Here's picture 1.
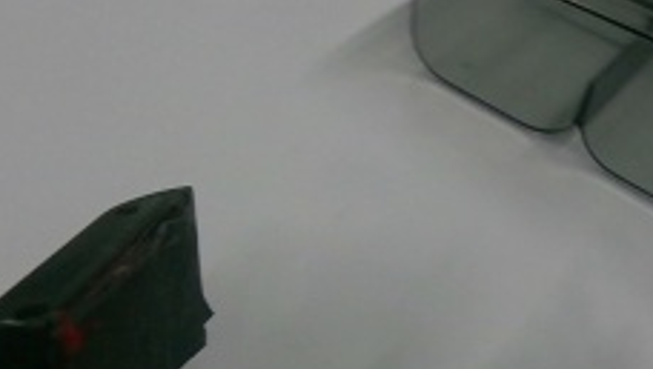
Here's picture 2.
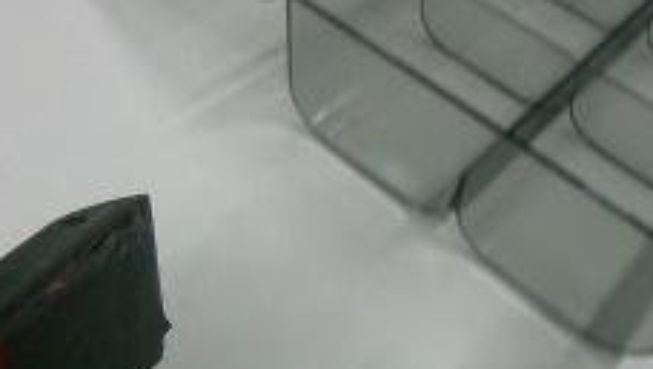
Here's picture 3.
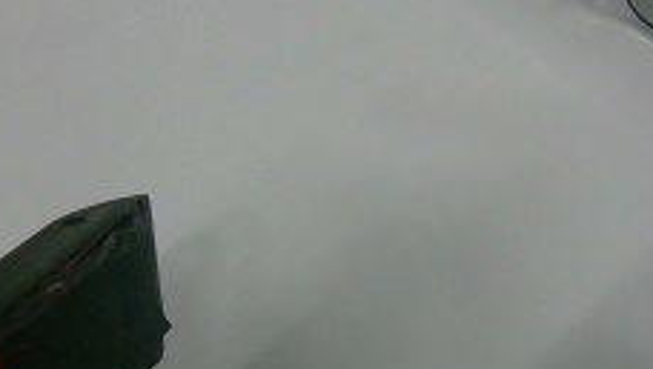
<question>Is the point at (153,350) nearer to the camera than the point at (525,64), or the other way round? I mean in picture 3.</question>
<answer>the point at (153,350)</answer>
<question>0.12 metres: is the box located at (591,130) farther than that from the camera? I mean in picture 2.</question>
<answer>yes</answer>
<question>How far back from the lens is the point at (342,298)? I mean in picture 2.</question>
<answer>about 0.156 metres</answer>
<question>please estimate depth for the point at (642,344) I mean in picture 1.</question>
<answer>about 0.137 metres</answer>
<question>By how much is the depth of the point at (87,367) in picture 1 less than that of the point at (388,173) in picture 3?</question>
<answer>0.070 metres</answer>
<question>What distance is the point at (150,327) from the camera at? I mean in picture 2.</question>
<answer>about 0.089 metres</answer>
